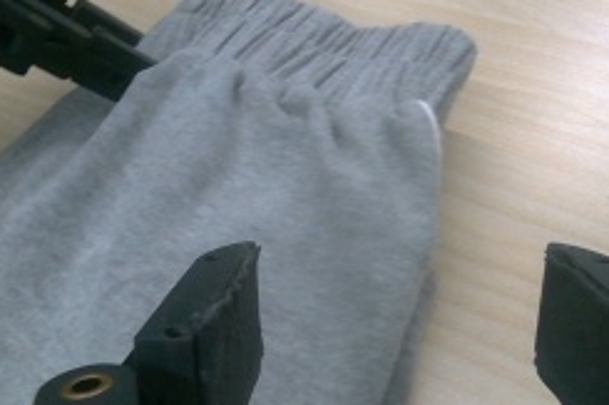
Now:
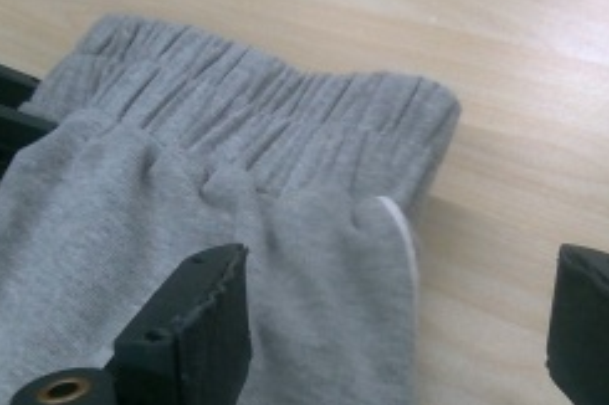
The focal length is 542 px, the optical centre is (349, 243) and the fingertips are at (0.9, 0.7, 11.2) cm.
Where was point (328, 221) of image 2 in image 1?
[377, 116]
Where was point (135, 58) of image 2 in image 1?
[226, 14]
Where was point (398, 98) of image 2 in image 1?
[431, 38]
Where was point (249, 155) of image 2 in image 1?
[316, 80]
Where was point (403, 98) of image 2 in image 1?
[435, 38]
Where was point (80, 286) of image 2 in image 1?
[190, 160]
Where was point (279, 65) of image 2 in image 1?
[340, 20]
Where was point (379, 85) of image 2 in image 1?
[417, 31]
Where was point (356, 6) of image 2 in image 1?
out of view
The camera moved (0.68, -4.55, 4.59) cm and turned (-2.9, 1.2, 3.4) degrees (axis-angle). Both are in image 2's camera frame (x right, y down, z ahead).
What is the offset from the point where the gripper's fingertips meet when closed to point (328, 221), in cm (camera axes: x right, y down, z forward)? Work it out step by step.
In image 1: (377, 116)
Lens distortion: small
Without the rotation = (377, 116) rotated by (2.9, -1.2, -3.4) degrees = (357, 86)
Parallax in y = 86 − 221 = -135 px
Pixels from centre = 86 − 243 = -157 px
Depth = (focal length × move down − pixels from centre × move ahead) ÷ parallax = (542 × (-4.55) − (-157) × 4.59) ÷ (-135) = (-2466.1 − (-720.63)) ÷ (-135) = -1745.47 ÷ (-135) = 12.9 cm
Right of the camera = (x − centre x) × depth ÷ focal length = (328 − 349) × 12.9 ÷ 542 = -0.5 cm
Down from the camera = (y − centre y) × depth ÷ focal length = (221 − 243) × 12.9 ÷ 542 = -0.5 cm
Offset = (right, down, depth) − fingertips = (-0.5, -0.5, 12.9) − (0.9, 0.7, 11.2) = (-1.4, -1.2, 1.7) cm
Is that point where the fingertips would close? no
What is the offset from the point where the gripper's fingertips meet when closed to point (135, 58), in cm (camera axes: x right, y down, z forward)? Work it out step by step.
In image 1: (226, 14)
Lens distortion: small
Without the rotation = (226, 14) rotated by (2.9, -1.2, -3.4) degrees = (196, -12)
Parallax in y = -12 − 58 = -70 px
Pixels from centre = -12 − 243 = -255 px
Depth = (focal length × move down − pixels from centre × move ahead) ÷ parallax = (542 × (-4.55) − (-255) × 4.59) ÷ (-70) = (-2466.1 − (-1170.45)) ÷ (-70) = -1295.65 ÷ (-70) = 18.5 cm
Right of the camera = (x − centre x) × depth ÷ focal length = (135 − 349) × 18.5 ÷ 542 = -7.3 cm
Down from the camera = (y − centre y) × depth ÷ focal length = (58 − 243) × 18.5 ÷ 542 = -6.3 cm
Offset = (right, down, depth) − fingertips = (-7.3, -6.3, 18.5) − (0.9, 0.7, 11.2) = (-8.2, -7.0, 7.3) cm
Is that point where the fingertips would close? no
